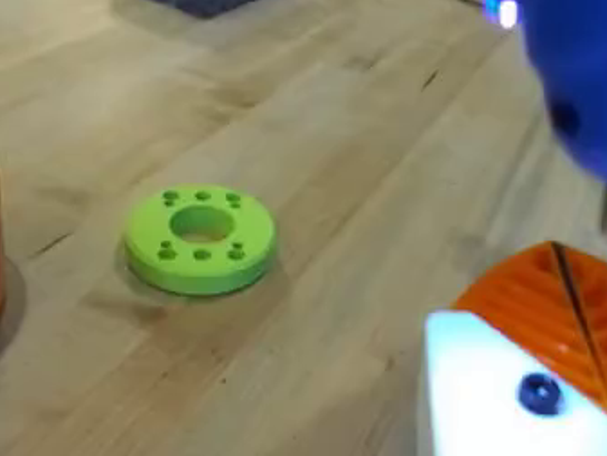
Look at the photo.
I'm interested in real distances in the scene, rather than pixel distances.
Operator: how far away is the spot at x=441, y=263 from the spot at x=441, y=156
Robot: Roughly 5.7 inches
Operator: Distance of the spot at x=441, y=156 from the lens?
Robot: Roughly 21.6 inches
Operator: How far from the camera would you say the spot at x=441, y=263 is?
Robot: Roughly 17.1 inches
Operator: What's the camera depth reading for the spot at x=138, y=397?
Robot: Roughly 13.0 inches
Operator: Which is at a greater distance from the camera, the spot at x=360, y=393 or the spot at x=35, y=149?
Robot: The spot at x=35, y=149
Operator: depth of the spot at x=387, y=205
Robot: Roughly 19.0 inches
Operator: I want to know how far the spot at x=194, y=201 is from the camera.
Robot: Roughly 16.8 inches
